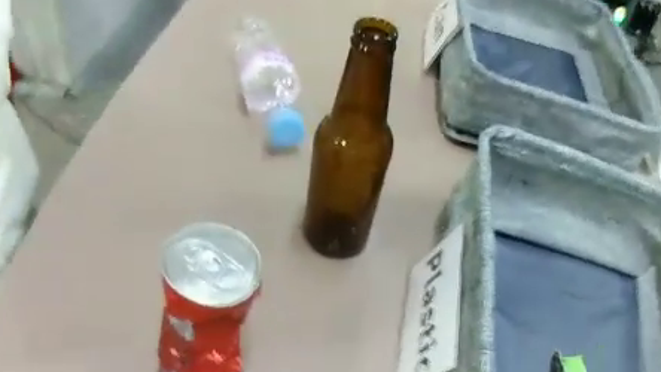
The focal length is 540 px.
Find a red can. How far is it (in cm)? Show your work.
Location: (209, 259)
Endpoints: (163, 310), (245, 313)
Apparent size = sqrt((245 - 163)^2 + (313 - 310)^2) = 82 px
Actual size ≈ 4.3 cm
Distance from the camera = focal length * actual size / apparent size = 540 * 4.3 / 82 = 28.3 cm
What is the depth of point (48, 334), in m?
0.36
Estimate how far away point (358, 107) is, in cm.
32.4
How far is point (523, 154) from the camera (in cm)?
40.4
